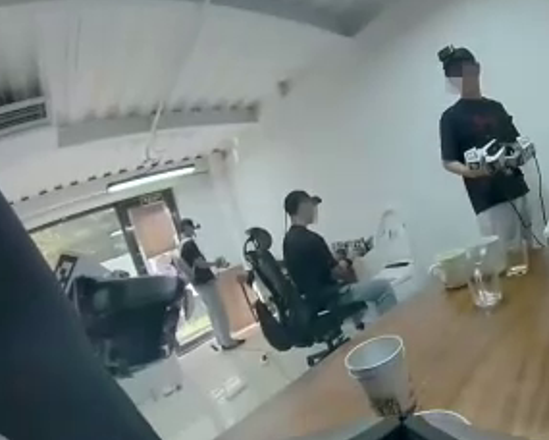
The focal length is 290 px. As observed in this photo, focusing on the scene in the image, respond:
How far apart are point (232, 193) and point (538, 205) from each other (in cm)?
467.7

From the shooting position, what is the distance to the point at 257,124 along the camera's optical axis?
4335 millimetres

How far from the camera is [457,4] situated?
5.737 feet

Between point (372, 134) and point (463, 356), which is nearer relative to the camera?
point (463, 356)

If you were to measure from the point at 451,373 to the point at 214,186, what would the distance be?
5409 mm

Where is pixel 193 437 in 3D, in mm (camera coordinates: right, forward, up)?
(-735, 1951, -1539)

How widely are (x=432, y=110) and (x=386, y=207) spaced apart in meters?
0.969

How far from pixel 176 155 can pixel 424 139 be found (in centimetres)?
398.1

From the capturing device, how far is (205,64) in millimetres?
3007

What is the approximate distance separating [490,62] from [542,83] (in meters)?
0.419

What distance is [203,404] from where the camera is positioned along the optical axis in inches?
96.93

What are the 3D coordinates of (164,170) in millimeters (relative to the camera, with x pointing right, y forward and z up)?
(-1545, 4394, 691)

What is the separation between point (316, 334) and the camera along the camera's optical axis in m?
1.869

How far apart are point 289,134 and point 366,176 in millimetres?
1326

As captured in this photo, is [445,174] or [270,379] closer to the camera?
[445,174]

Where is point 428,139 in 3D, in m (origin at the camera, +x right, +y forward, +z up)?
(1.188, 2.149, 0.703)

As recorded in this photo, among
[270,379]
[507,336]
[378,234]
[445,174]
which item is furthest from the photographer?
[378,234]

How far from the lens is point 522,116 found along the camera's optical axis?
148.0 centimetres

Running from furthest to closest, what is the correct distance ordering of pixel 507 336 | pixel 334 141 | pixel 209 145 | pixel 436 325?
1. pixel 209 145
2. pixel 334 141
3. pixel 436 325
4. pixel 507 336

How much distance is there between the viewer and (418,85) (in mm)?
2151

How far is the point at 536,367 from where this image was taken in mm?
223

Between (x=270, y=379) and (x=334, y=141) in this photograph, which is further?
(x=334, y=141)

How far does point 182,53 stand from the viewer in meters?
2.715
